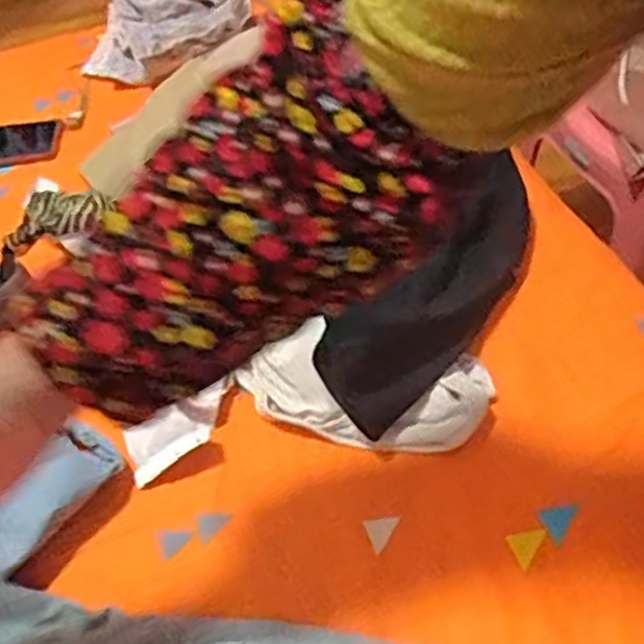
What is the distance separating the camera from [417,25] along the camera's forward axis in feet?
0.865

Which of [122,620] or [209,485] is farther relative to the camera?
[209,485]

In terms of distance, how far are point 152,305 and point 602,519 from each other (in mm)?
377

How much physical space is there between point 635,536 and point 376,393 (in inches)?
8.37

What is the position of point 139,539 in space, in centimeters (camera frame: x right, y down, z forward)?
(-13.4, 15.9, 55.1)

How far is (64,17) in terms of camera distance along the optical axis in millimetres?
1852

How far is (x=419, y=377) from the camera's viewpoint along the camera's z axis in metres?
0.597

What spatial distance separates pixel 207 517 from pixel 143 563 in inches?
2.18

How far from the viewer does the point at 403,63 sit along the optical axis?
27.0 cm

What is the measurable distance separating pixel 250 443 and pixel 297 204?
32.4cm

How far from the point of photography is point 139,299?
0.336 metres

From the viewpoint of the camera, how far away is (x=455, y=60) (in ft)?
0.858

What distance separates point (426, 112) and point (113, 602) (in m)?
0.403

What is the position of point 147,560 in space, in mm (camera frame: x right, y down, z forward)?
(-125, 170, 538)

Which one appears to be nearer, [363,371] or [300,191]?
[300,191]

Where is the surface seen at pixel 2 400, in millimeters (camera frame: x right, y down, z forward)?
(-148, 36, 349)

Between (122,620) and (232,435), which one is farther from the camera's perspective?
(232,435)

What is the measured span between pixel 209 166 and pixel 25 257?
1.263 ft

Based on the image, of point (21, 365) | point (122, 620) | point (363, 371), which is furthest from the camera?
point (363, 371)

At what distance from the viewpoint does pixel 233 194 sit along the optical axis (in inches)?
12.58

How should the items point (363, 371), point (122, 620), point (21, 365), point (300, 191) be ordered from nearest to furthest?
1. point (300, 191)
2. point (21, 365)
3. point (122, 620)
4. point (363, 371)

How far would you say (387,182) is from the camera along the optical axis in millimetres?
301

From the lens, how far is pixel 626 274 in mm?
662
